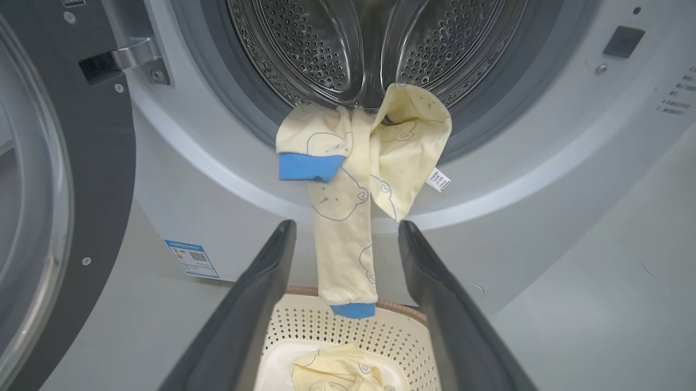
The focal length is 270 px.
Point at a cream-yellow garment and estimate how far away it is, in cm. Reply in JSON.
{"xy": [332, 370], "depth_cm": 40.3}
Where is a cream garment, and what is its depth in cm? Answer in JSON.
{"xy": [385, 167], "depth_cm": 28.8}
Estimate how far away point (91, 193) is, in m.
0.207
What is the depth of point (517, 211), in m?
0.298
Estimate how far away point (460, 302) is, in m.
0.074
